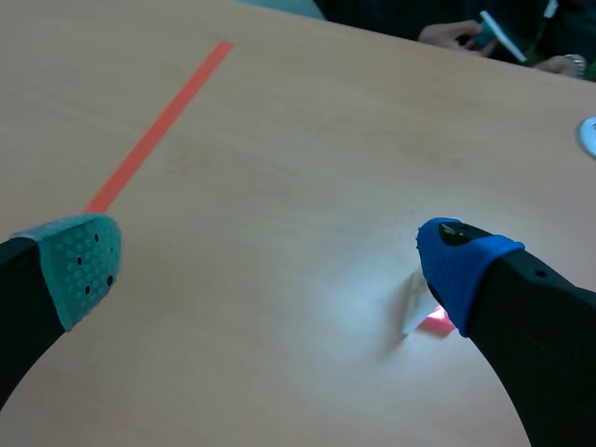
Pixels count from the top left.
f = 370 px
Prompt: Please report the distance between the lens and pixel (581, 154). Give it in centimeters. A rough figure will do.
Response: 39 cm

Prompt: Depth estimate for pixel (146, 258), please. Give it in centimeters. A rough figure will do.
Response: 33 cm

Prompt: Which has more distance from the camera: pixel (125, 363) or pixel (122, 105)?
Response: pixel (122, 105)

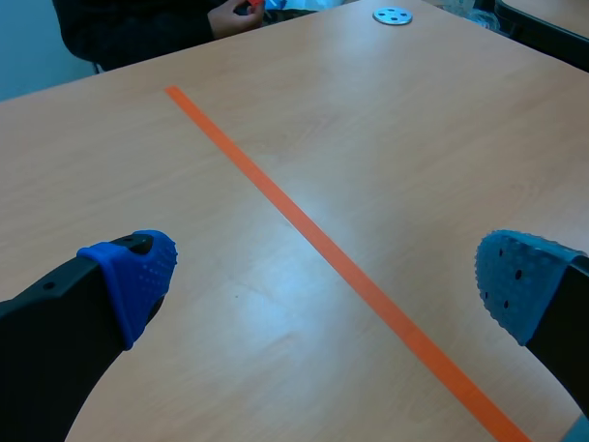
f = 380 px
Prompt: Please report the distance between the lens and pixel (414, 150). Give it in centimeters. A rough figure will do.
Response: 45 cm

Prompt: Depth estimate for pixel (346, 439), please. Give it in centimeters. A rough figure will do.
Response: 26 cm

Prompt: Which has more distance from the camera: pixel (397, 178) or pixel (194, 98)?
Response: pixel (194, 98)

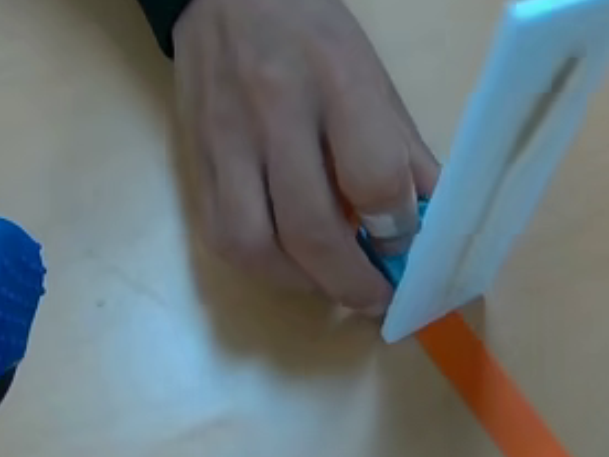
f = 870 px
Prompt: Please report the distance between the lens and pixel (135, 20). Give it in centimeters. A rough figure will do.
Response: 36 cm

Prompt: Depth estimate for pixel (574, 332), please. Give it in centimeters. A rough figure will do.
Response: 31 cm

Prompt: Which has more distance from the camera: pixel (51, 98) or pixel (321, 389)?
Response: pixel (51, 98)

